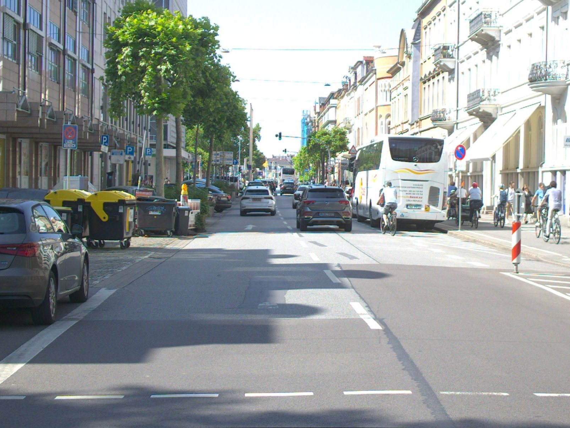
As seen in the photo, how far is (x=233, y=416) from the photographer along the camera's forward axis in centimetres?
835

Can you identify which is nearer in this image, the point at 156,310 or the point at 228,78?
the point at 156,310

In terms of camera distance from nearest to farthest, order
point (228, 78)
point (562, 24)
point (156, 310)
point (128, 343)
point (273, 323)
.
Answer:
point (128, 343) < point (273, 323) < point (156, 310) < point (228, 78) < point (562, 24)

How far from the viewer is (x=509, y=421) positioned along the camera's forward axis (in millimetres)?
8152

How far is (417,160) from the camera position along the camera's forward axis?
4450 cm

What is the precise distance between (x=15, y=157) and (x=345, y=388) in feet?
157

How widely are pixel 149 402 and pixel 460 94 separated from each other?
72.4 m

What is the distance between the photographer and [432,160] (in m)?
44.5

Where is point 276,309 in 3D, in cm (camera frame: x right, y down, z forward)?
(-10, 121, 1559)

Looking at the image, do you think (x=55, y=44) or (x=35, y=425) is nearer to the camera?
(x=35, y=425)

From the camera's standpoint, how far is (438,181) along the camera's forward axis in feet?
146

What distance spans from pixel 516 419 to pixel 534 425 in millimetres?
257

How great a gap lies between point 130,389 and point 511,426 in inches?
124

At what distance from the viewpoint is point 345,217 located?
40.9 m

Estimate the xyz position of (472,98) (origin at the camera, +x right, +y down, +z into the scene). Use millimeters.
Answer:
(11628, -7092, 75323)

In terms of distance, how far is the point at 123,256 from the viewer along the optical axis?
2750 cm

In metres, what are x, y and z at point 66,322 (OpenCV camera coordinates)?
(-2.52, 1.24, 14.15)

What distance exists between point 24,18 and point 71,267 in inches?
1648

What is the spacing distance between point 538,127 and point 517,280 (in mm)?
36164

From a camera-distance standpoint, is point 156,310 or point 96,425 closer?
point 96,425

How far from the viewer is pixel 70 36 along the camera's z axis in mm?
65966

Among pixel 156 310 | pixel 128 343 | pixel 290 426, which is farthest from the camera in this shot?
pixel 156 310

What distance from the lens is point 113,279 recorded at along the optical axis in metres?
20.6
